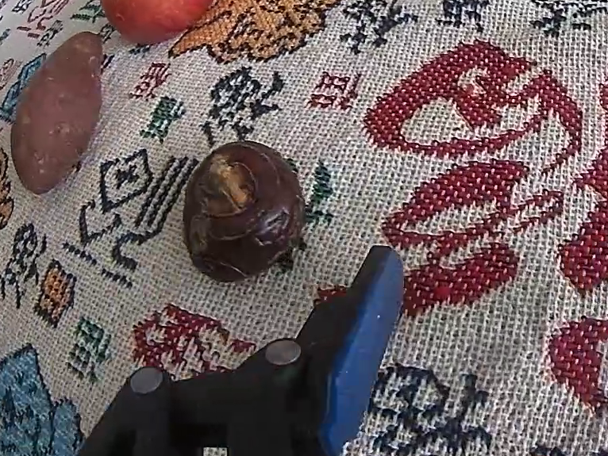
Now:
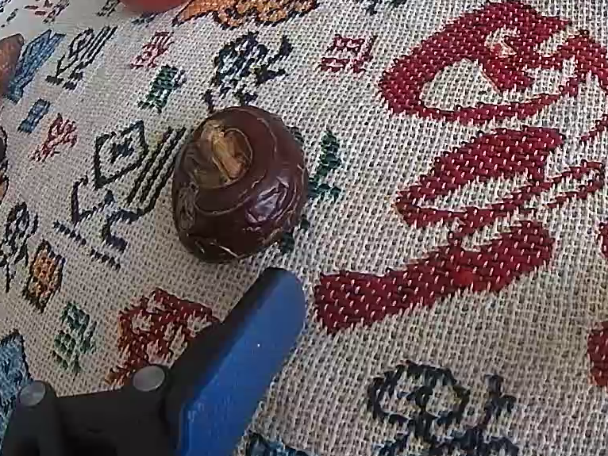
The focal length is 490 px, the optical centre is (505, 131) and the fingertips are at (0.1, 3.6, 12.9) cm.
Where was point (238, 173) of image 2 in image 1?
[246, 203]
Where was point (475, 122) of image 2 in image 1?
[450, 156]
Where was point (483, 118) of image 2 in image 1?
[457, 152]
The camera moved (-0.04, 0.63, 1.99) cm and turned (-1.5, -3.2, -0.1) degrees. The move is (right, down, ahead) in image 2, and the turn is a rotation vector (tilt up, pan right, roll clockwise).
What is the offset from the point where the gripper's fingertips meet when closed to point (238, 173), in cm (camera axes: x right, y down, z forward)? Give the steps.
Same point in image 1: (246, 203)
Lens distortion: large, but it mostly cancels out here
Corrected for the turn = (246, 203) rotated by (1.5, 3.2, 0.1) degrees = (281, 188)
Disparity in x = 281 - 238 = 43 px
Pixels from centre = 281 - 505 = -224 px
Depth = (focal length · move right - pixels from centre · move ahead) / disparity = (490 · (-0.04) - (-224) · 1.99) / 43 = (-19.6 - (-445.76)) / 43 = 426.16 / 43 = 9.9 cm
Right of the camera ≈ -6.1 cm
Down from the camera ≈ 0.9 cm
From the fingertips = (right, down, depth) - fingertips = (-6.1, 0.9, 9.9) - (0.1, 3.6, 12.9) = (-6.2, -2.7, -3.0) cm
Between the fingers? no
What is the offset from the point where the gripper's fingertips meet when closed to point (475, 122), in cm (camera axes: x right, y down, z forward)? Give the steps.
Same point in image 1: (450, 156)
Lens distortion: small
Corrected for the turn = (450, 156) rotated by (1.5, 3.2, 0.1) degrees = (478, 143)
Disparity in y = 143 - 122 = 21 px
Pixels from centre = 143 - 131 = 12 px
Depth = (focal length · move down - pixels from centre · move ahead) / disparity = (490 · 0.63 - 12 · 1.99) / 21 = (308.7 - 23.88) / 21 = 284.82 / 21 = 13.6 cm
Right of the camera = (x - centre x) · depth / focal length = (475 - 505) · 13.6 / 490 = -0.8 cm
Down from the camera = (y - centre y) · depth / focal length = (122 - 131) · 13.6 / 490 = -0.2 cm
From the fingertips = (right, down, depth) - fingertips = (-0.8, -0.2, 13.6) - (0.1, 3.6, 12.9) = (-0.9, -3.8, 0.7) cm
Between the fingers? no
